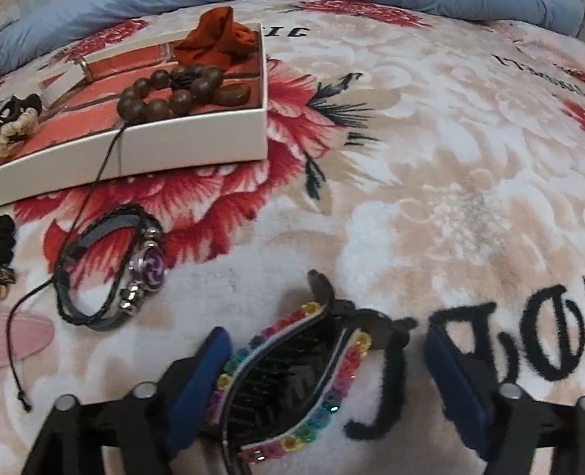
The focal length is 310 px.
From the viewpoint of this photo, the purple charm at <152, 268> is 12.4cm away.
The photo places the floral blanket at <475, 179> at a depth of 16.8cm.
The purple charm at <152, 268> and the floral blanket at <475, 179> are 19.0cm apart.
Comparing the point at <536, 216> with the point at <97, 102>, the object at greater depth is the point at <97, 102>.
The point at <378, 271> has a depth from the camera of 13.4cm.
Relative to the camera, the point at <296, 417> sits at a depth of 7.9cm.
